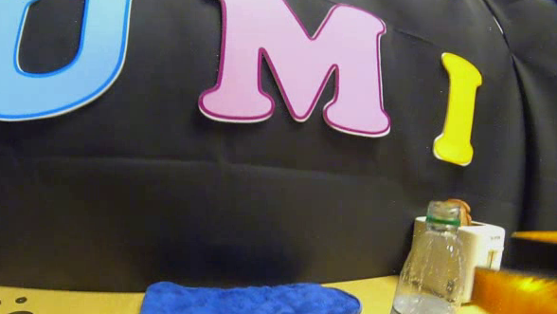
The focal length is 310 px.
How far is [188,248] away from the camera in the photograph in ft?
1.52

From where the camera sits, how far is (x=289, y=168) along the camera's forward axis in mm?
510

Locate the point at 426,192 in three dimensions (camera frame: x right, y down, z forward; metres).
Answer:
(0.343, 0.066, 0.628)

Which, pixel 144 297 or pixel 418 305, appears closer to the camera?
pixel 418 305

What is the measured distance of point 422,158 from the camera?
61.0cm

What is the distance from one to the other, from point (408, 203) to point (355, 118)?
9.72 inches

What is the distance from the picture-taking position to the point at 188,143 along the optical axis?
1.465 ft

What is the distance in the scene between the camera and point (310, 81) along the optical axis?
0.51m

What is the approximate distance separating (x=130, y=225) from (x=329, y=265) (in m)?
0.39

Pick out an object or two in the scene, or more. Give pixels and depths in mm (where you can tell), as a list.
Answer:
- blue cloth (242,310): 414 mm
- clear water bottle (412,313)

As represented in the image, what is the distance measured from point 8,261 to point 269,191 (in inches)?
20.00

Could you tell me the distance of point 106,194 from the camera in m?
0.41

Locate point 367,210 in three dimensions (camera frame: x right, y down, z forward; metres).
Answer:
(0.181, 0.109, 0.581)

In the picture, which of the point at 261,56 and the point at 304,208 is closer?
the point at 261,56

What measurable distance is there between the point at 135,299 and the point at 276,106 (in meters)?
0.46

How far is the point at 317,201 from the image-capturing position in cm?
53.6

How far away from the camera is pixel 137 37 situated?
0.41 metres

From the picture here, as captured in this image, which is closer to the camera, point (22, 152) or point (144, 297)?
point (22, 152)
